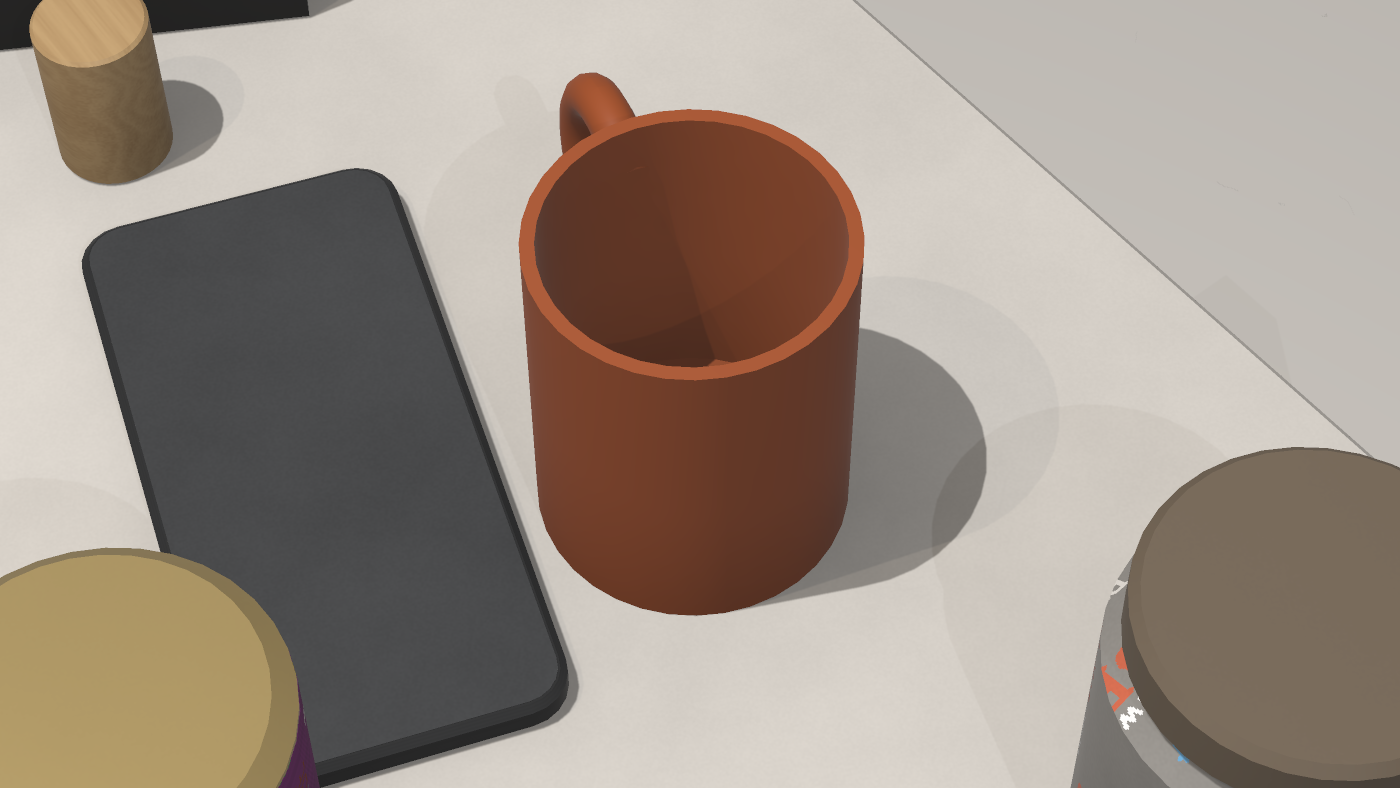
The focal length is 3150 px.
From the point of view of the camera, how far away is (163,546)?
663 mm

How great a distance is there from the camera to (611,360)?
1.954ft

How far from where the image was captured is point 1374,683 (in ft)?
1.763

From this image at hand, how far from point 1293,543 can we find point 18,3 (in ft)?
1.132

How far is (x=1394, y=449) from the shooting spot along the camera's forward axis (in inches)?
64.44

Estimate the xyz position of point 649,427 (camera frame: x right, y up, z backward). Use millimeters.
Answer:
(-10, -6, -607)

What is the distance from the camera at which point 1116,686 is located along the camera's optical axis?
1.832 ft

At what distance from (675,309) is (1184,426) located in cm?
11.4

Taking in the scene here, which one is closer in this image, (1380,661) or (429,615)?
(1380,661)

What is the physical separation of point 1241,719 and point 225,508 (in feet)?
0.775

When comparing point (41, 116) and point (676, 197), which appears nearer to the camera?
point (676, 197)

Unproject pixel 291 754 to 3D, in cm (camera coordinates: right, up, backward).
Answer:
(-6.6, -5.8, -50.8)

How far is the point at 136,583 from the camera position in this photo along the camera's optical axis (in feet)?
1.712

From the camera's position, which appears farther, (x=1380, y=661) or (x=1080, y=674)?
(x=1080, y=674)

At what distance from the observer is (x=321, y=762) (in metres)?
0.632

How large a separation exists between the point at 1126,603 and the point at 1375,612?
4.3 centimetres

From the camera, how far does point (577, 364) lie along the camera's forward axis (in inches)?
23.72
